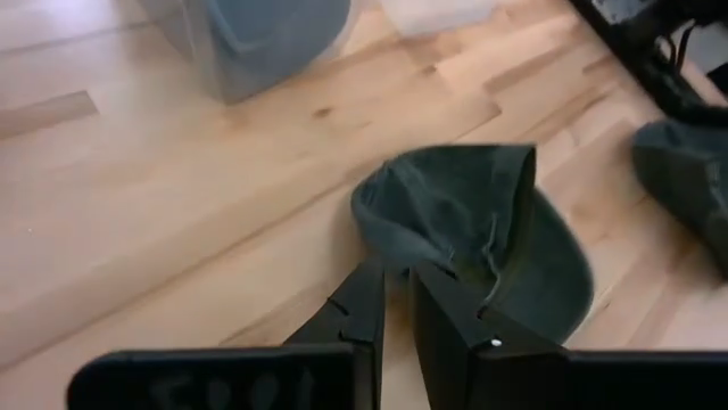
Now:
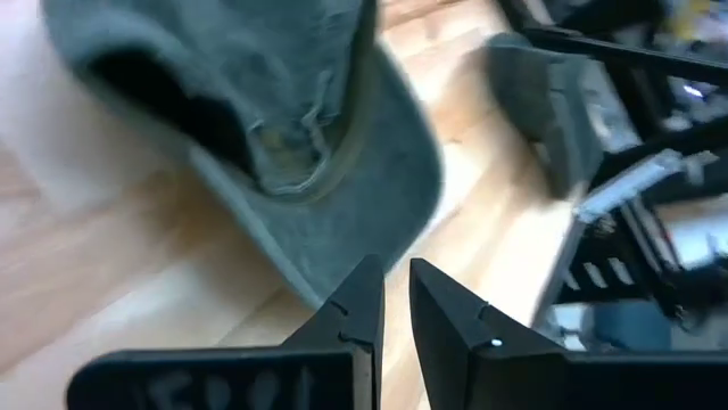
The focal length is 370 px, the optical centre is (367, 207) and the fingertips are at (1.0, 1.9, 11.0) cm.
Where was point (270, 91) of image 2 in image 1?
[457, 227]
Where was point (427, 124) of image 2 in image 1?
[575, 244]
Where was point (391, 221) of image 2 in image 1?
[549, 319]
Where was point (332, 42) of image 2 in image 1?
[500, 193]
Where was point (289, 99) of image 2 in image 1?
[470, 232]
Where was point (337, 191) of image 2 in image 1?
[507, 298]
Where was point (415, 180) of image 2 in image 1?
[568, 285]
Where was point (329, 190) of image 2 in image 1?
[501, 298]
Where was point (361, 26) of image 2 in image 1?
[521, 182]
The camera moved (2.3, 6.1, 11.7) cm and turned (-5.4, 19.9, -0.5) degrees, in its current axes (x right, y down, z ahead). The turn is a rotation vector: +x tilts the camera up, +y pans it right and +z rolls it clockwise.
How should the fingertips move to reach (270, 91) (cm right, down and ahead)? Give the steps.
In image 1: (457, 227)
Lens distortion: small
Without the rotation = (457, 227) rotated by (5.4, -19.9, 0.5) degrees = (326, 192)
Disparity in y = 192 - 91 = 101 px
Pixels from centre = 192 - 207 = -15 px
Depth = (focal length · move down - pixels from centre · move ahead) / disparity = (370 · 6.1 - (-15) · 11.7) / 101 = (2257 - (-175.5)) / 101 = 2432.5 / 101 = 24.1 cm
Right of the camera = (x - centre x) · depth / focal length = (270 - 367) · 24.1 / 370 = -6.3 cm
Down from the camera = (y - centre y) · depth / focal length = (91 - 207) · 24.1 / 370 = -7.6 cm
From the fingertips = (right, down, depth) - fingertips = (-6.3, -7.6, 24.1) - (1.0, 1.9, 11.0) = (-7.3, -9.5, 13.1) cm
Would the fingertips close on that exact spot? no
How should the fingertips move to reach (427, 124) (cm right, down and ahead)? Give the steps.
In image 1: (575, 244)
Lens distortion: small
Without the rotation = (575, 244) rotated by (5.4, -19.9, 0.5) degrees = (428, 207)
Disparity in y = 207 - 124 = 83 px
Pixels from centre = 207 - 207 = 0 px
Depth = (focal length · move down - pixels from centre · move ahead) / disparity = (370 · 6.1 - 0 · 11.7) / 83 = (2257 - 0) / 83 = 2257 / 83 = 27.2 cm
Right of the camera = (x - centre x) · depth / focal length = (427 - 367) · 27.2 / 370 = 4.4 cm
Down from the camera = (y - centre y) · depth / focal length = (124 - 207) · 27.2 / 370 = -6.1 cm
From the fingertips = (right, down, depth) - fingertips = (4.4, -6.1, 27.2) - (1.0, 1.9, 11.0) = (3.4, -8.0, 16.2) cm
Would the fingertips close on that exact spot? no
